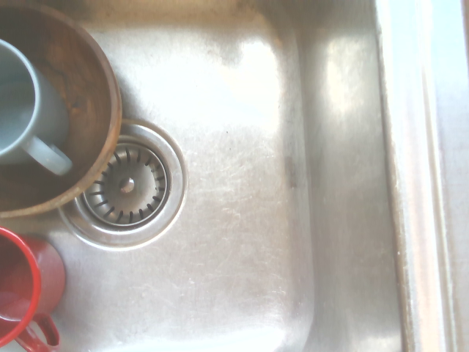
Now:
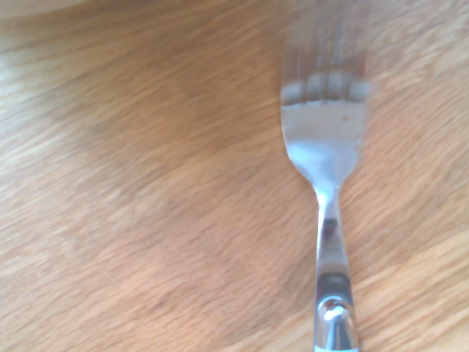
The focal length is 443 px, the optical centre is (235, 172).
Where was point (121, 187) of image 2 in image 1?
out of view
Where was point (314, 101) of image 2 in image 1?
out of view
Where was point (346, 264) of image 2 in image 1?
out of view
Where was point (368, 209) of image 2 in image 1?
out of view
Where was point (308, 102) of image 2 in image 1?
out of view
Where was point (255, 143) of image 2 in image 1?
out of view
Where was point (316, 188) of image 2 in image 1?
out of view
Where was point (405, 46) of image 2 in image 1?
out of view
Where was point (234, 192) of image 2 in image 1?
out of view
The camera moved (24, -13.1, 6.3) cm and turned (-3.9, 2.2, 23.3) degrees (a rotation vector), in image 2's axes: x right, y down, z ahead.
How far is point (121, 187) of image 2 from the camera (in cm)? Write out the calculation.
Same point in image 1: out of view, so can't triangulate
Depth ≈ 13.6 cm
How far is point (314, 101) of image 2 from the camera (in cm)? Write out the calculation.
Same point in image 1: out of view, so can't triangulate
Depth ≈ 13.6 cm
